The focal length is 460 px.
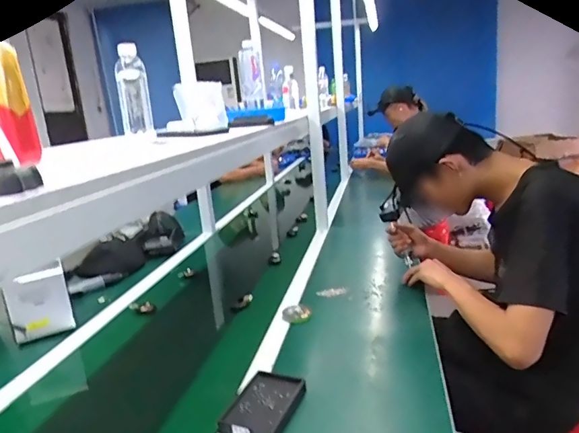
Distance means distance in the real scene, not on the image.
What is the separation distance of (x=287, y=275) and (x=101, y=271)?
0.552m

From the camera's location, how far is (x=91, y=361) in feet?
3.674

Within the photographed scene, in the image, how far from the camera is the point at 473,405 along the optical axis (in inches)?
42.33

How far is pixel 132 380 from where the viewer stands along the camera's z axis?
115.1cm

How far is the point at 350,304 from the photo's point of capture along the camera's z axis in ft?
3.556

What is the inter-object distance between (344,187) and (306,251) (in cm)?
107.6

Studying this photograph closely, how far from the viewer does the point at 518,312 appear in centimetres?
80.1

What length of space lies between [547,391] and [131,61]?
1227mm

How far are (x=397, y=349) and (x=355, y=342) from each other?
10.3 centimetres

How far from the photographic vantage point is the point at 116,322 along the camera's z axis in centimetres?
112.4

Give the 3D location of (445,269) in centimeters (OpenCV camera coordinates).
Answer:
(36.0, 12.4, 105.6)

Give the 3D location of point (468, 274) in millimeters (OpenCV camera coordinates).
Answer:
(499, 163, 1275)

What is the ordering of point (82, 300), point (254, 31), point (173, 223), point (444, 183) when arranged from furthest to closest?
point (254, 31) > point (173, 223) > point (82, 300) > point (444, 183)

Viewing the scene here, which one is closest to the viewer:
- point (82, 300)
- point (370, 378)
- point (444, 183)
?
point (370, 378)

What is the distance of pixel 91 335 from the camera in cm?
102.9

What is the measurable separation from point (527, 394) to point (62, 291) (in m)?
1.085

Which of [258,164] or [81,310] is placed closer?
[81,310]

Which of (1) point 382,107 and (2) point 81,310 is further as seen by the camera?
(1) point 382,107

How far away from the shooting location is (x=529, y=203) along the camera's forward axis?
872 mm

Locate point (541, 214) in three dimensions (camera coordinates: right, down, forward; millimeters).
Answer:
(495, -5, 897)

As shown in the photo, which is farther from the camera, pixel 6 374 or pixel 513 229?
pixel 6 374

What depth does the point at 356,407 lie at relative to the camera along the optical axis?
0.729 meters

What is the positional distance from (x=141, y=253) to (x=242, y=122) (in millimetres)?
638
